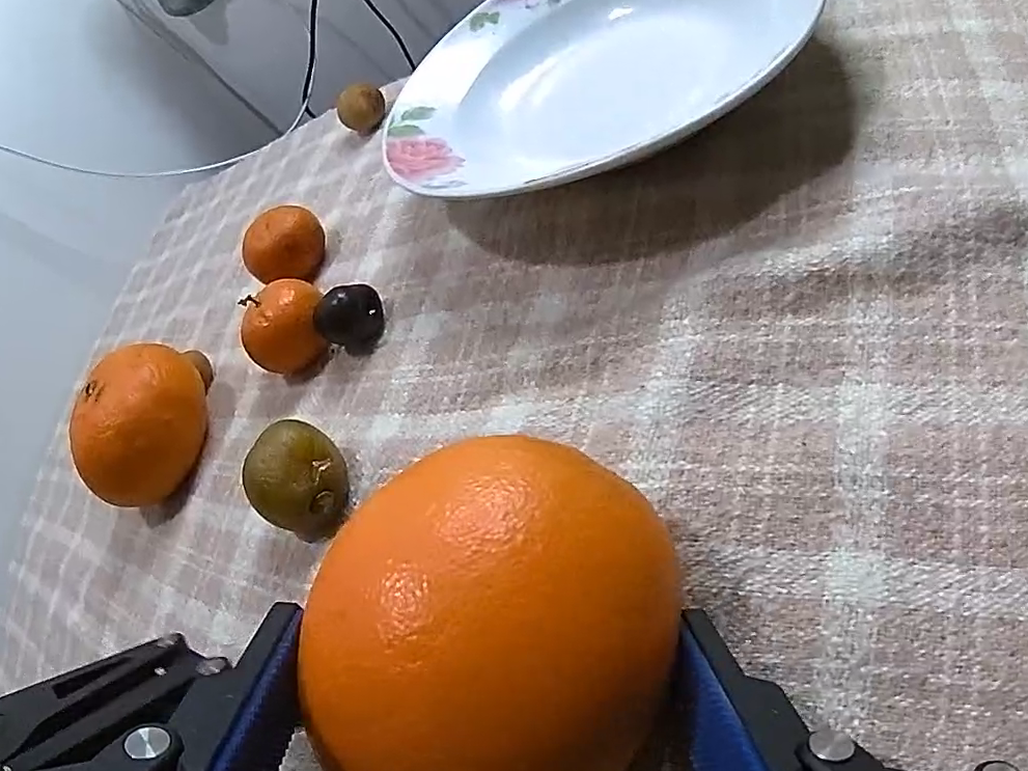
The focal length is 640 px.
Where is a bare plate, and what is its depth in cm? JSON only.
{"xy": [737, 36], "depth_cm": 17.4}
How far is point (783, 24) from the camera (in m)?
0.147
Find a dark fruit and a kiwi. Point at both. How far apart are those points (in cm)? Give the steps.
Dark fruit: pixel (351, 311), depth ~ 22.0 cm
Kiwi: pixel (295, 479), depth ~ 18.5 cm
Difference in the image plane ~ 5.9 cm
Depth difference = 22.0 - 18.5 = 3.5 cm
Total distance = sqrt(difference in the image plane**2 + depth difference**2) = sqrt(5.9**2 + 3.5**2) = 6.9 cm
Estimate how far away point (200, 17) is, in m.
0.464
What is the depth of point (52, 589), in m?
0.322
